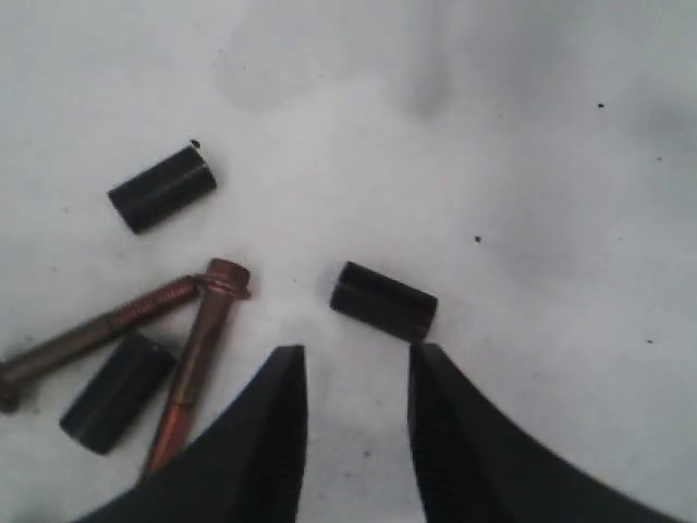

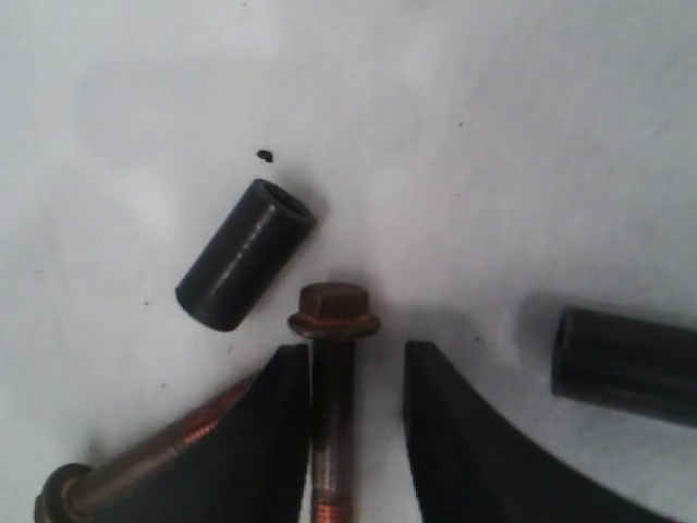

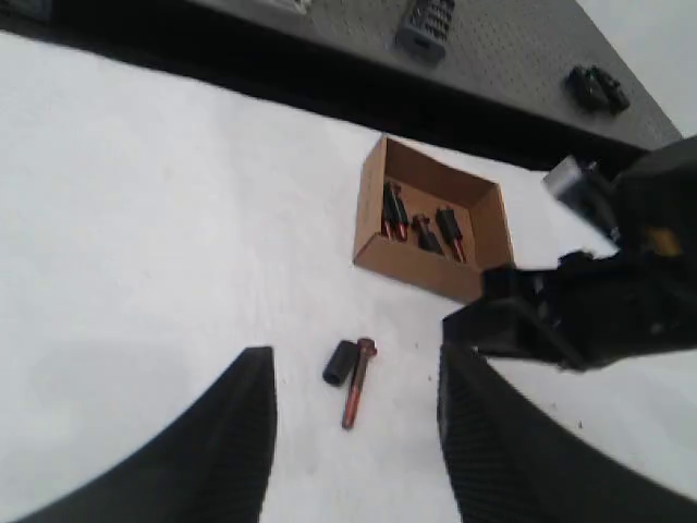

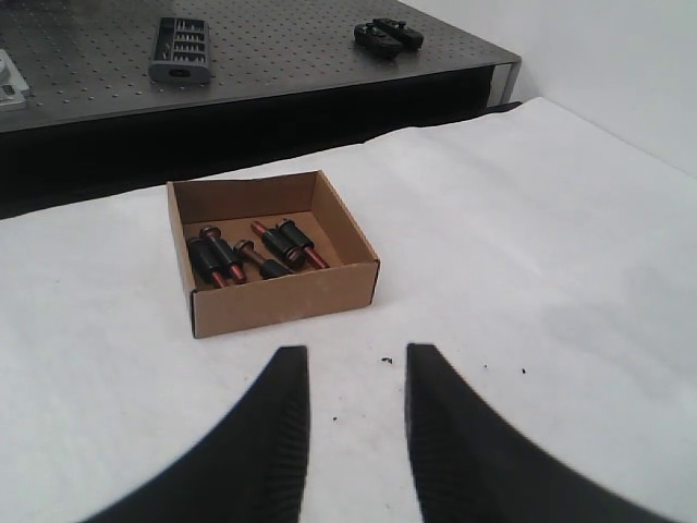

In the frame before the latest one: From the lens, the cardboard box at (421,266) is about 488 millimeters away.
